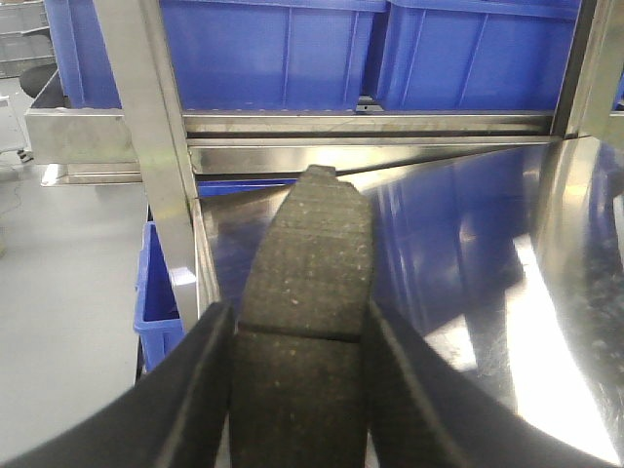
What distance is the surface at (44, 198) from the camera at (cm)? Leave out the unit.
235.4

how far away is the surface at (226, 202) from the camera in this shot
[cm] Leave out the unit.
63.4

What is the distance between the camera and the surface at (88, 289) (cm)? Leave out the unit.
174.0

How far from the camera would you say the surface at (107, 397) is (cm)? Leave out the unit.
133.4

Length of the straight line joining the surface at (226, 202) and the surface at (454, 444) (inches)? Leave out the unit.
23.0

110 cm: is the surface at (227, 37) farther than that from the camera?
No

